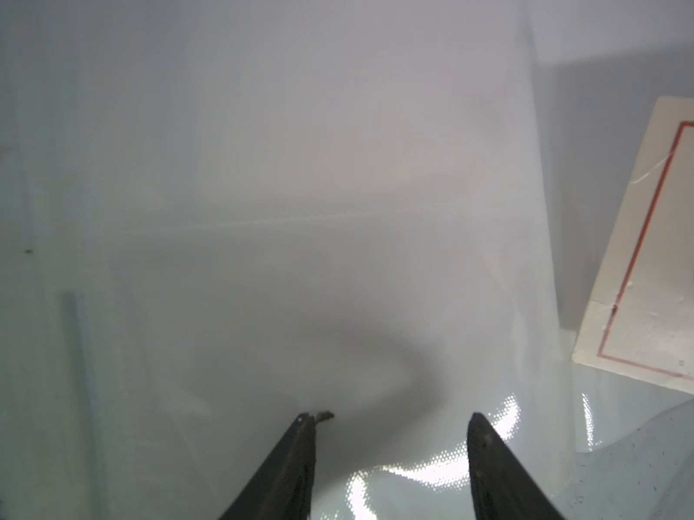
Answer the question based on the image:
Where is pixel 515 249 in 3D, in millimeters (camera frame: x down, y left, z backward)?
(-4, -72, -117)

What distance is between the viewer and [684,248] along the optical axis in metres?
0.096

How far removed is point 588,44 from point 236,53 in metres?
0.151

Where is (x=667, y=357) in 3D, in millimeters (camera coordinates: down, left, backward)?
(36, -127, -101)

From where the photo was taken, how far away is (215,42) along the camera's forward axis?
101 mm

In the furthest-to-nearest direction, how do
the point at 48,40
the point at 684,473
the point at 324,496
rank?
the point at 684,473 > the point at 324,496 > the point at 48,40

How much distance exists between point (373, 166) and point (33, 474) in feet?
0.454

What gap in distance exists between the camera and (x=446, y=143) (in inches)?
4.33

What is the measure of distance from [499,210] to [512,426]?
0.311ft

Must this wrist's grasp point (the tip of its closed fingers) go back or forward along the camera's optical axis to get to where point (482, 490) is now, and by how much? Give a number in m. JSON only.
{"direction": "back", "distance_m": 0.019}

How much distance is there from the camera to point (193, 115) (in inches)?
3.93

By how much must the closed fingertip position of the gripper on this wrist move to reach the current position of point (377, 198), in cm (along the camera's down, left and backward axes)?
(-7.2, -0.1, -1.3)

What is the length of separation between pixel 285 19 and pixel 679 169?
15.4cm

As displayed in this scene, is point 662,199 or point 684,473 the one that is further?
point 684,473

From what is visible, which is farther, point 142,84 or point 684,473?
point 684,473

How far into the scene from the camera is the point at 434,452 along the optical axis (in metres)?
0.124

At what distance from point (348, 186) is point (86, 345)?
9.4 cm

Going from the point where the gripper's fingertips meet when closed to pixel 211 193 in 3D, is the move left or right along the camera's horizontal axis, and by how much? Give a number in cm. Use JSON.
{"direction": "left", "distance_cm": 5.5}

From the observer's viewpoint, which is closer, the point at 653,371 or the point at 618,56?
the point at 653,371

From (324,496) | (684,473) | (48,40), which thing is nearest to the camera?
(48,40)

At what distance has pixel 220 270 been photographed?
10.3 centimetres

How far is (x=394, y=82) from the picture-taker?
4.23 inches

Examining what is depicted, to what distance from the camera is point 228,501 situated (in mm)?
107

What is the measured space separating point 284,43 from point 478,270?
106 mm

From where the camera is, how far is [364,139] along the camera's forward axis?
0.106 meters

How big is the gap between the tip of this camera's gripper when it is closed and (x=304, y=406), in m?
0.032

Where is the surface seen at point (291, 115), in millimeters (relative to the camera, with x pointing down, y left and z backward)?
(-47, 18, -104)
